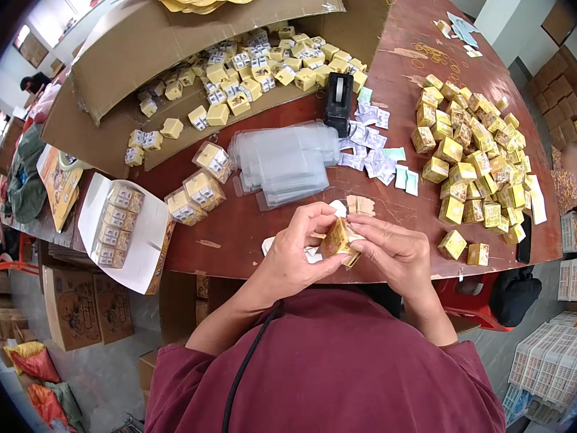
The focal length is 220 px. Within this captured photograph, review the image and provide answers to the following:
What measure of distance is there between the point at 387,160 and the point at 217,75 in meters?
0.46

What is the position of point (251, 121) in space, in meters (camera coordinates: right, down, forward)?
(-0.091, -0.227, 0.491)

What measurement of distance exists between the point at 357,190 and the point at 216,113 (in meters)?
0.36

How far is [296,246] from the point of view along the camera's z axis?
26.2 centimetres

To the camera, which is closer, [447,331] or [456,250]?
[447,331]

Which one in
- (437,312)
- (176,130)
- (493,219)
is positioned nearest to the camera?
(437,312)

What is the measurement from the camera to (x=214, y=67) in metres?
0.43

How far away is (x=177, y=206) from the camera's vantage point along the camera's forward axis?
1.258 ft

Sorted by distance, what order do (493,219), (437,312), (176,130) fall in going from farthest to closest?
(176,130) > (493,219) > (437,312)

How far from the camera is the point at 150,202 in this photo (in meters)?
0.47

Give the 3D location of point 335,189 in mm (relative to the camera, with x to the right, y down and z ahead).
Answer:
(97, -57, 448)

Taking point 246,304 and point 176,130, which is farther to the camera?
point 176,130

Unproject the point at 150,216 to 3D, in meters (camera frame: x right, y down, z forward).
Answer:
(-0.336, -0.002, 0.461)

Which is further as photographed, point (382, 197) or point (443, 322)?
point (382, 197)

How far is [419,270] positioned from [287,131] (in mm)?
341

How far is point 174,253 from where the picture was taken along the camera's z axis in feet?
1.49

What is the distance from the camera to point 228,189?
46.5cm

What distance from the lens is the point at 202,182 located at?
1.285 ft

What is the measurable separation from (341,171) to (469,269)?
0.39m

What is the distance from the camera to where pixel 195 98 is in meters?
0.52

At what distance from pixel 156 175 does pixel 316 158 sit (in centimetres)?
40.1

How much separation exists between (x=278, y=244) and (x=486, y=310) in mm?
827

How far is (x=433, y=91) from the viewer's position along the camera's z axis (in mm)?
433
